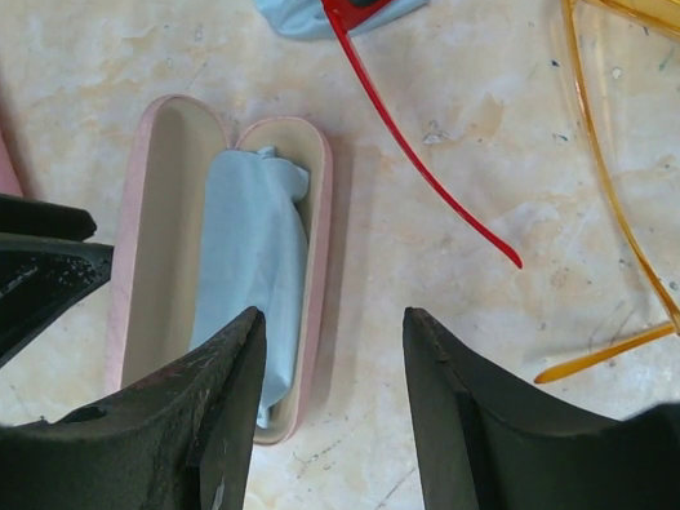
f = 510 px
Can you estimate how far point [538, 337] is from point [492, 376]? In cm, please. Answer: roughly 14.6 cm
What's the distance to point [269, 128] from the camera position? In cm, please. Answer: roughly 26.7 cm
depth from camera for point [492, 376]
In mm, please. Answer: roughly 92 mm
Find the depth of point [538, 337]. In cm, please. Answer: roughly 22.3 cm
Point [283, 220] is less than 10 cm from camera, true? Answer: no
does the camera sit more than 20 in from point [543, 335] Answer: no
